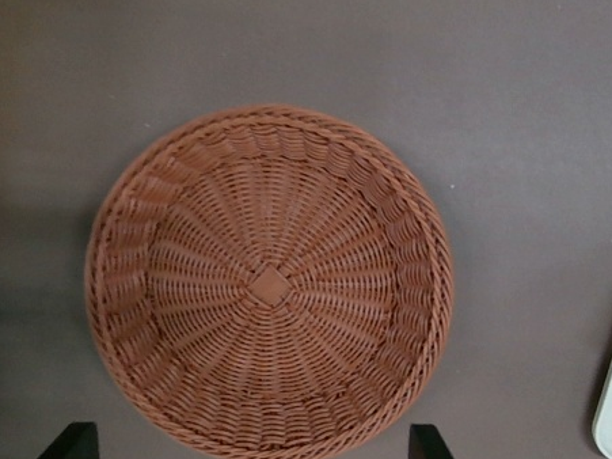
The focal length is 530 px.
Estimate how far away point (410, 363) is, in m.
0.435
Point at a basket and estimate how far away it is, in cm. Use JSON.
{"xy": [270, 272], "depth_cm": 46.0}
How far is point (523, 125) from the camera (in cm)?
44.4
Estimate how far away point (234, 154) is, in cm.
43.7
